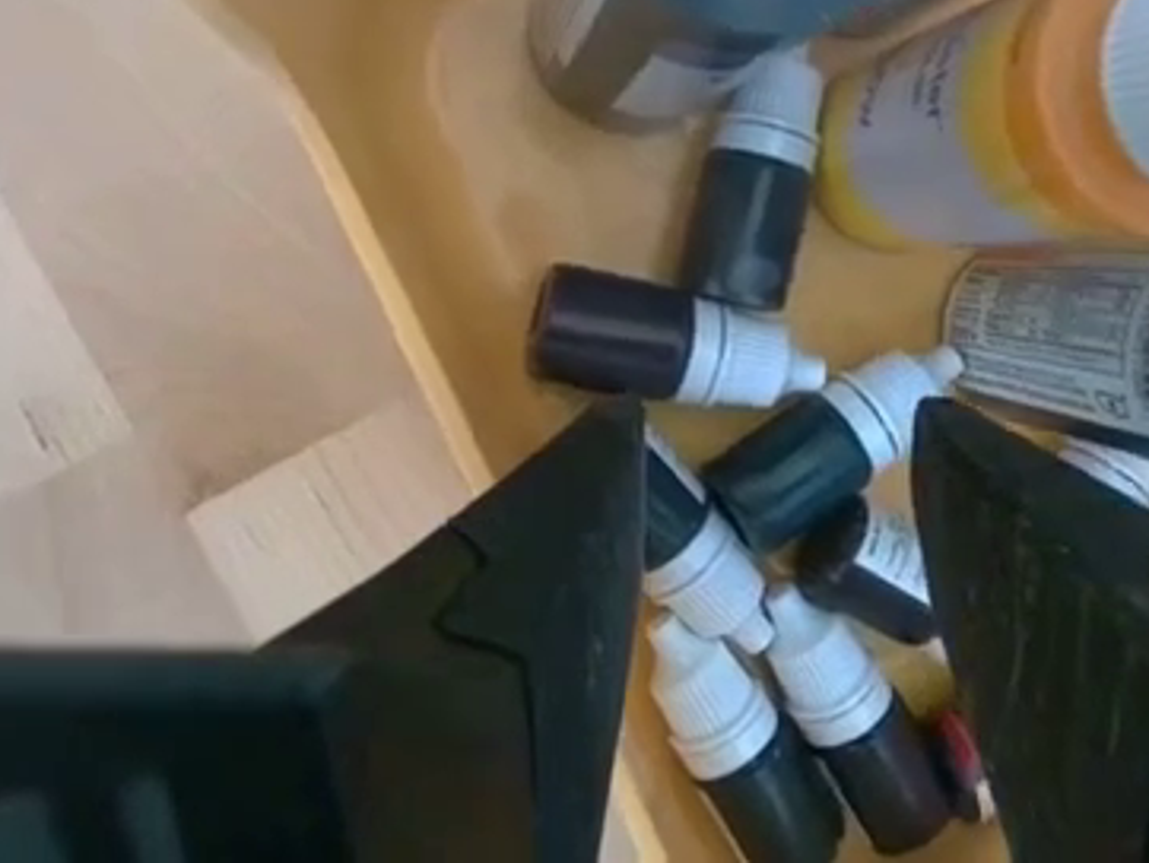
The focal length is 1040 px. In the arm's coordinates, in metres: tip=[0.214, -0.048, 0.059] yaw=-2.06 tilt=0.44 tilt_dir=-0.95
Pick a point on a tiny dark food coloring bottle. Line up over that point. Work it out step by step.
Tiny dark food coloring bottle: at (744, 753)
Where the gripper would land: (662, 415)
Offset right in the picture ~ 0.013 m
Offset up in the picture ~ -0.055 m
Picture right, in the arm's axes = (cos(yaw), sin(yaw)) = (cos(-2.06), sin(-2.06)) = (-0.470, -0.883)
Picture up, in the arm's axes = (-sin(yaw), cos(yaw)) = (0.883, -0.470)
Move = offset right * picture right + offset up * picture up = 0.013 * (-0.470, -0.883) + (-0.055) * (0.883, -0.470) = (-0.055, 0.014) m
New position = tip + move = (0.214, -0.048) + (-0.055, 0.014) = (0.159, -0.034) m
Distance to move = sqrt((-0.055)**2 + 0.014**2) = 0.057 m
Lined up before moving (within 0.02 m)? 0.057 >= 0.02, so no
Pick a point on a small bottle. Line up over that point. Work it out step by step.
Small bottle: at (630, 337)
Where the gripper would land: (662, 415)
Offset right in the picture ~ -0.006 m
Offset up in the picture ~ 0.013 m
Picture right, in the arm's axes = (cos(yaw), sin(yaw)) = (cos(-2.06), sin(-2.06)) = (-0.470, -0.883)
Picture up, in the arm's axes = (-sin(yaw), cos(yaw)) = (0.883, -0.470)
Move = offset right * picture right + offset up * picture up = -0.006 * (-0.470, -0.883) + 0.013 * (0.883, -0.470) = (0.014, -0.001) m
New position = tip + move = (0.214, -0.048) + (0.014, -0.001) = (0.228, -0.049) m
Distance to move = sqrt(0.014**2 + (-0.001)**2) = 0.014 m
Lined up before moving (within 0.02 m)? 0.014 < 0.02, so yes
